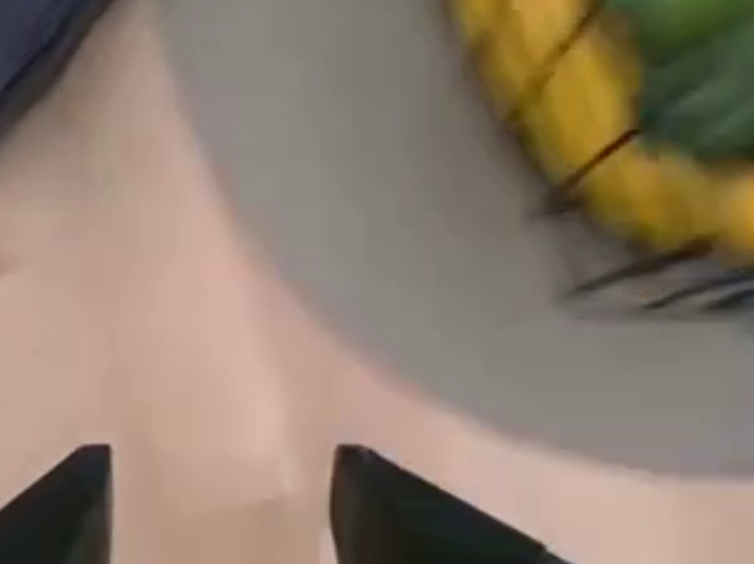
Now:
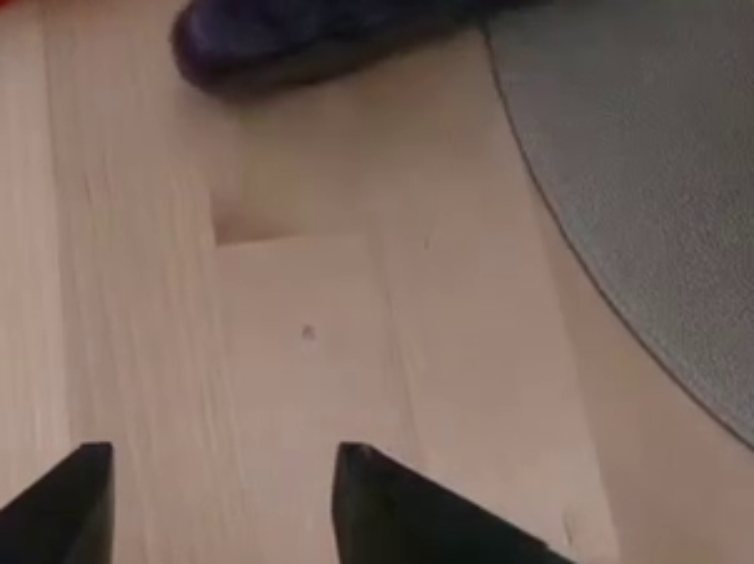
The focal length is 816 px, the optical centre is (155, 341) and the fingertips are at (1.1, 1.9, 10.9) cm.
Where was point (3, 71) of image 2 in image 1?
out of view
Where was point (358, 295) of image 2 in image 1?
[79, 310]
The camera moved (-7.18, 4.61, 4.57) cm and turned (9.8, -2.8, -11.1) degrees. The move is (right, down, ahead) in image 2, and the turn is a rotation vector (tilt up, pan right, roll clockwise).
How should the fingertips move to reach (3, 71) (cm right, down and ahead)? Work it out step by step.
In image 1: out of view, so can't triangulate
Estimated depth ≈ 26.0 cm
Right of the camera = (x - centre x) × depth / focal length = (3 - 155) × 26.0 / 816 = -4.8 cm
Down from the camera = (y - centre y) × depth / focal length = (71 - 341) × 26.0 / 816 = -8.6 cm
Offset = (right, down, depth) - fingertips = (-4.8, -8.6, 26.0) - (1.1, 1.9, 10.9) = (-5.9, -10.5, 15.1) cm
Is that point where the fingertips would close? no
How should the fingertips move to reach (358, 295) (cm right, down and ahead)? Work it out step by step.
In image 1: (79, 310)
Lens distortion: small
Corrected for the turn = (79, 310) rotated by (-9.8, 2.8, 11.1) degrees = (112, 439)
Shift in x = 112 - 358 = -246 px
Pixels from centre = 112 - 155 = -43 px
Depth = (focal length × move right - pixels from centre × move ahead) / shift = (816 × (-7.18) - (-43) × 4.57) / (-246) = (-5858.88 - (-196.51)) / (-246) = -5662.37 / (-246) = 23.0 cm
Right of the camera = (x - centre x) × depth / focal length = (358 - 155) × 23.0 / 816 = 5.7 cm
Down from the camera = (y - centre y) × depth / focal length = (295 - 341) × 23.0 / 816 = -1.3 cm
Offset = (right, down, depth) - fingertips = (5.7, -1.3, 23.0) - (1.1, 1.9, 10.9) = (4.6, -3.2, 12.1) cm
Is that point where the fingertips would close? no
